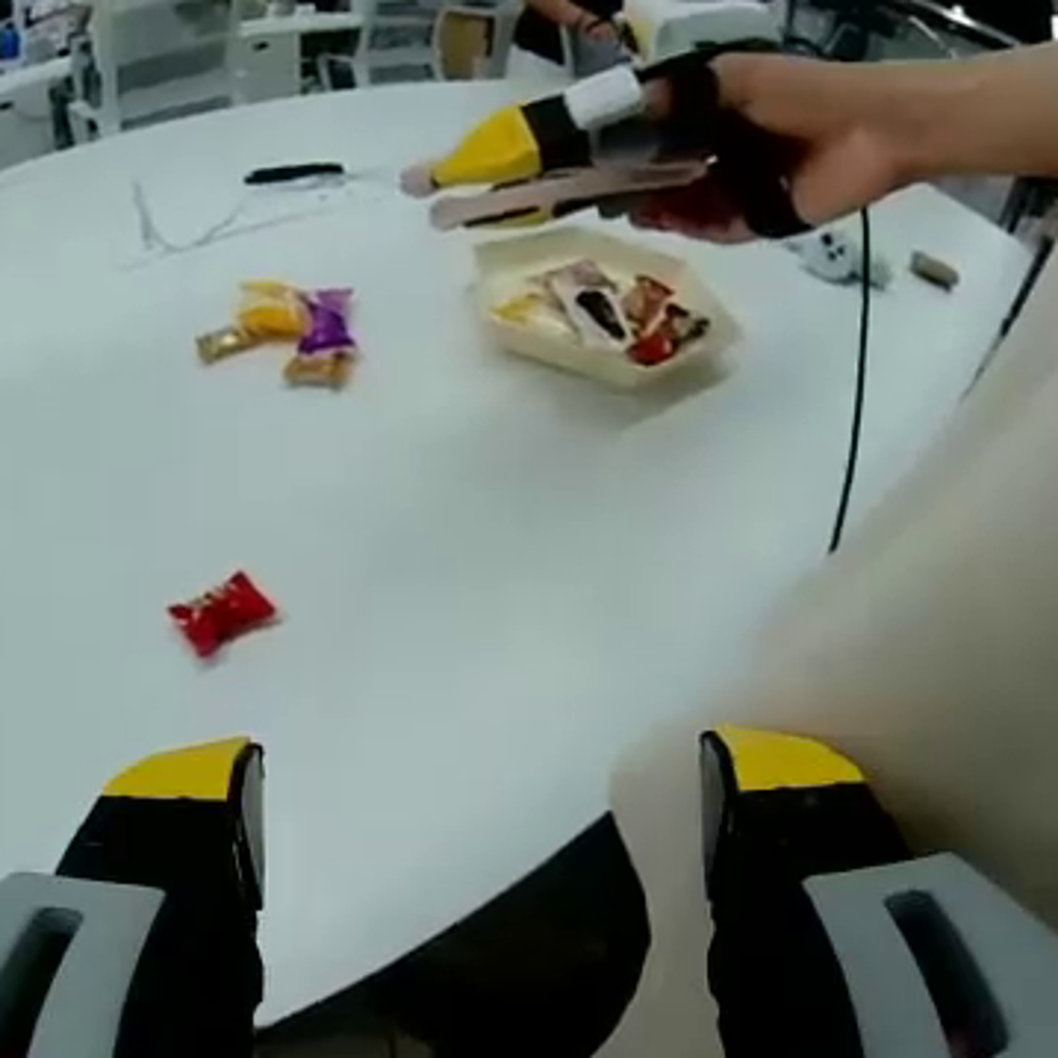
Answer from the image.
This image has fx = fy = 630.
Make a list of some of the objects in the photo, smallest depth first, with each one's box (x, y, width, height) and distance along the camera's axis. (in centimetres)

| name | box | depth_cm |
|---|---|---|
| red candy packet | [168, 572, 109, 88] | 26.6 |
| purple candy packet | [298, 289, 59, 65] | 42.2 |
| white game controller | [787, 230, 103, 59] | 62.2 |

